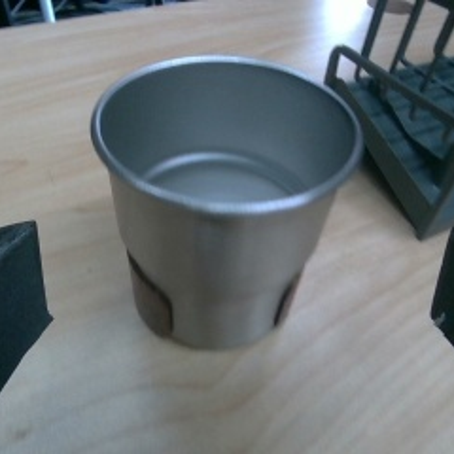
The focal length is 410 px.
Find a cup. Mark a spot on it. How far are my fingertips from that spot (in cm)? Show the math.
Where the fingertips would meet: at (235, 254), depth ≈ 11.4 cm
Cup: at (226, 139), depth ≈ 16.8 cm
Forward = object depth - fingertip depth = 16.8 - 11.4 = 5.4 cm
Right of the fingertips ≈ 0.1 cm
Down from the fingertips ≈ -4.4 cm
Distance = sqrt(forward^2 + right^2 + down^2) = sqrt(5.4^2 + 0.1^2 + (-4.4)^2) = 7.0 cm
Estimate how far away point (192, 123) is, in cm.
16.1
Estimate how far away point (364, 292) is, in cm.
18.1
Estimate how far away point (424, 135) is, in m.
0.211
